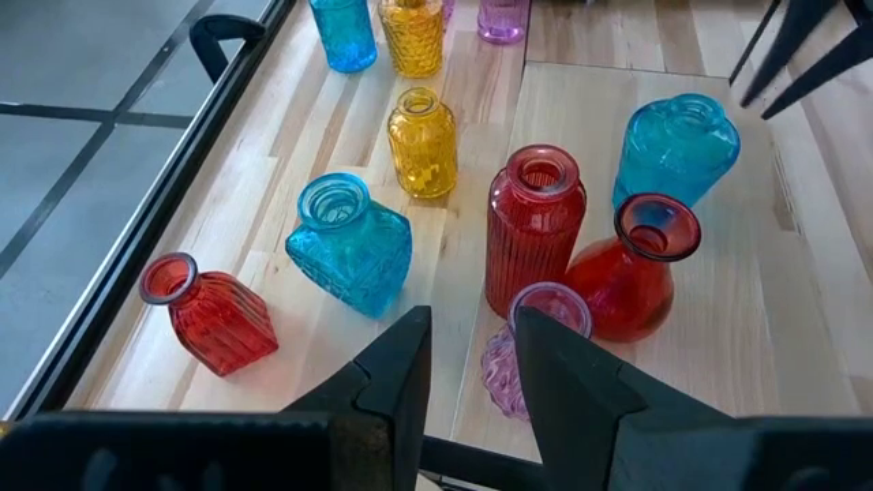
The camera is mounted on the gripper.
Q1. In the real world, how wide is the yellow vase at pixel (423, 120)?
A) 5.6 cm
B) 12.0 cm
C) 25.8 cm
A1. A

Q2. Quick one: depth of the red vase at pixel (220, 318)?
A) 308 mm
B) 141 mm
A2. A

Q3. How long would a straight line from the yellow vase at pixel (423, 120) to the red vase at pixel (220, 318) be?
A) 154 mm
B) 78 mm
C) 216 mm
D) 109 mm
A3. C

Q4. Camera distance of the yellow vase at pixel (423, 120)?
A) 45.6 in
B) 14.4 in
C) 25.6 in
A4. B

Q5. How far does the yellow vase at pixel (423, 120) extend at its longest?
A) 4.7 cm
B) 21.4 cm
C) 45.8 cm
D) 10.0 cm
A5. D

